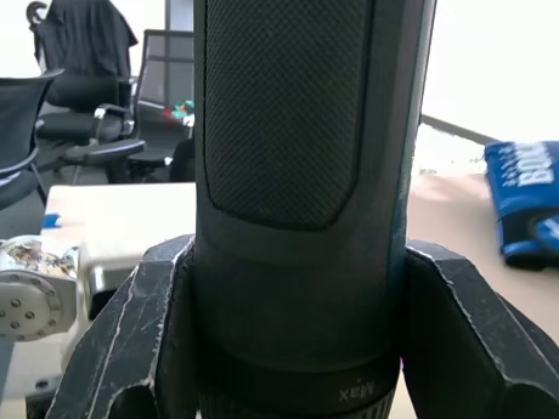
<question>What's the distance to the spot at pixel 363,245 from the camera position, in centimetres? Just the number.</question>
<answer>6.9</answer>
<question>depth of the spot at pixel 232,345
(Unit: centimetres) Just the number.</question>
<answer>7.8</answer>
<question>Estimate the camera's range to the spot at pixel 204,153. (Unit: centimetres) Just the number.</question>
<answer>7.0</answer>
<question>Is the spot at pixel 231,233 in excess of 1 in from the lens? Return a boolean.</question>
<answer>True</answer>
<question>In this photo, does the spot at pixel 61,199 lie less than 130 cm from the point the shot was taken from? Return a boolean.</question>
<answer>True</answer>
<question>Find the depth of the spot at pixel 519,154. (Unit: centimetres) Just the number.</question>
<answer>68.8</answer>
